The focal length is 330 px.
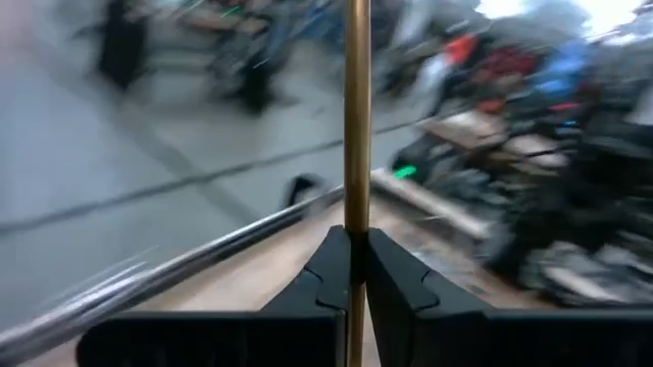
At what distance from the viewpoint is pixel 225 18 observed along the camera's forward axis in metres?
3.462

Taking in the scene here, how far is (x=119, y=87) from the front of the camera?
122.22 inches

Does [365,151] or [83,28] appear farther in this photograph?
[83,28]

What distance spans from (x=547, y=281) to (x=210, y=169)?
2.196 m

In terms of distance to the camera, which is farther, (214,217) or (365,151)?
(214,217)

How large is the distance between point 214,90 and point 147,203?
2.343 meters

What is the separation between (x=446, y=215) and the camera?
30.62 inches

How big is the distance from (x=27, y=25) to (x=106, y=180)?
2.886 metres

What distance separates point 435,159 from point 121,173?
195.8 centimetres

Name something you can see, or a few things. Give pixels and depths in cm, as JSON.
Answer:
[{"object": "gold utensil", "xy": [356, 122], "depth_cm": 9.5}]

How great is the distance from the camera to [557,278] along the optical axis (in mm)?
656

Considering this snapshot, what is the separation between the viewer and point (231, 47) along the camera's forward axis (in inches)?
144.91

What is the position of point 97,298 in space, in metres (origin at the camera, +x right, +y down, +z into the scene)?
(-0.256, 0.124, 0.362)

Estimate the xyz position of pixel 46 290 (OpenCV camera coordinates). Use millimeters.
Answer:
(-1148, 423, 1329)

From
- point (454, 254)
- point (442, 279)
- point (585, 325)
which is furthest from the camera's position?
point (454, 254)

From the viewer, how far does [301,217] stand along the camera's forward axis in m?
0.626

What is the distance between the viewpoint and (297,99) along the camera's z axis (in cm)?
435.5

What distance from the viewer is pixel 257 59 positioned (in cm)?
351.1
